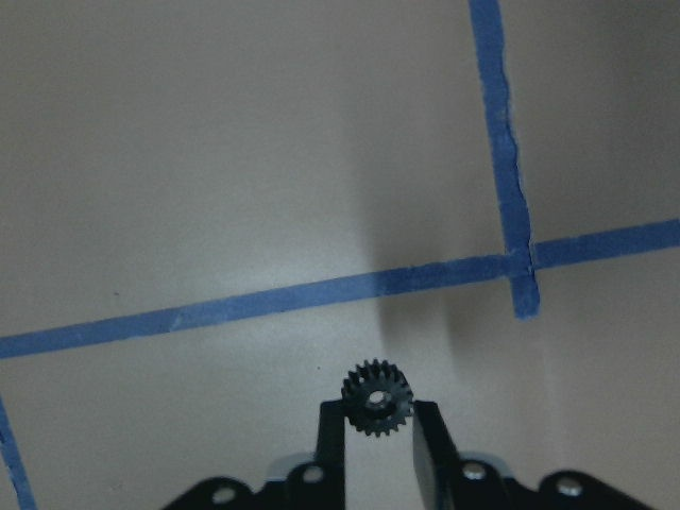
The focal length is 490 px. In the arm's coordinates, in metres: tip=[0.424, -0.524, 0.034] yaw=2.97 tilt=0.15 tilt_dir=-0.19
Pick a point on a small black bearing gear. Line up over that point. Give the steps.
Small black bearing gear: at (376, 398)
Spot straight below the gripper: (378, 432)
Gap right in the picture ≈ -0.001 m
Gap up in the picture ≈ 0.007 m
Picture right, in the arm's axes = (cos(yaw), sin(yaw)) = (cos(2.97), sin(2.97)) = (-0.985, 0.171)
Picture up, in the arm's axes = (-sin(yaw), cos(yaw)) = (-0.171, -0.985)
Move = gap right × picture right + gap up × picture up = -0.001 × (-0.985, 0.171) + 0.007 × (-0.171, -0.985) = (0.000, -0.007) m
Goal = tip + move = (0.424, -0.524) + (0.000, -0.007) = (0.424, -0.531) m
Distance to move = √(0.000² + (-0.007)²) = 0.007 m
Already lined up (within 0.02 m)? 0.007 < 0.02, so yes
